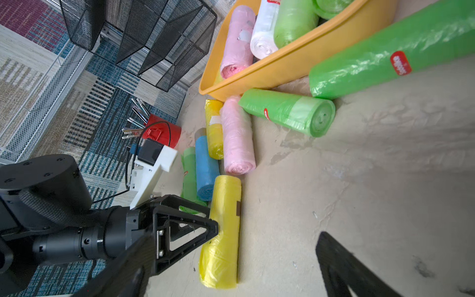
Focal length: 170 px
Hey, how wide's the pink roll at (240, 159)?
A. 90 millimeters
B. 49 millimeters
B
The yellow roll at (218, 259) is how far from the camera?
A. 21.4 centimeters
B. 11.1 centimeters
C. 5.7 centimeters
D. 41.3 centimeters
A
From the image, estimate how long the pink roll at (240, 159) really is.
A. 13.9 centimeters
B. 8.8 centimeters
A
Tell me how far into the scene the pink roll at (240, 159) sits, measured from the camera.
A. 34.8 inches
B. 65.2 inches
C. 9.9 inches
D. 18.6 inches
C
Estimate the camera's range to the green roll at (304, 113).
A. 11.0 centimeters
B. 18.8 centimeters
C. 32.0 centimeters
B
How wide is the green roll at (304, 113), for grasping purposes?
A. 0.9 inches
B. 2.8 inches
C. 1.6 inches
C
